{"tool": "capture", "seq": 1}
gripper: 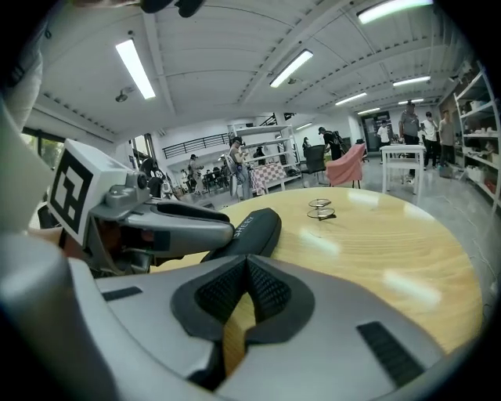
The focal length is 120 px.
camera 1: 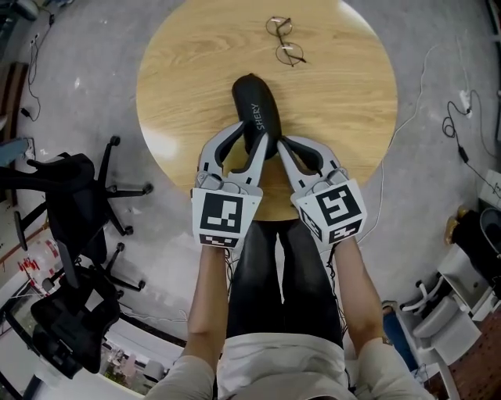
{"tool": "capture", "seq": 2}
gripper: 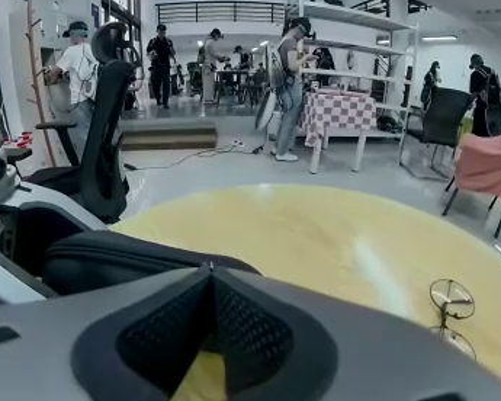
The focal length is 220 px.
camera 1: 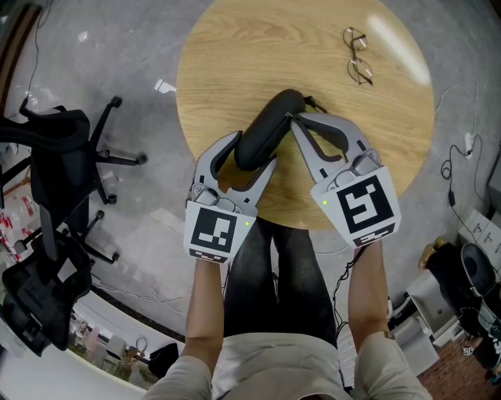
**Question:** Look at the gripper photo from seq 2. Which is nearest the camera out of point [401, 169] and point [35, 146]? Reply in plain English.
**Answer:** In the depth comparison of point [401, 169] and point [35, 146], the closer one is point [35, 146].

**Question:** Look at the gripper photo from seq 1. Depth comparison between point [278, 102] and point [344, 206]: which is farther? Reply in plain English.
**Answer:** Between point [344, 206] and point [278, 102], the one that lies farther from the camera is point [278, 102].

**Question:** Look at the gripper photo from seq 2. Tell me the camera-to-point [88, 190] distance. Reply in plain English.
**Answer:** The z-distance from the camera to point [88, 190] is 0.714 m.

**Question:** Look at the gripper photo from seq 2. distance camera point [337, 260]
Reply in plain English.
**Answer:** Measured from the camera, point [337, 260] is 0.246 m away.

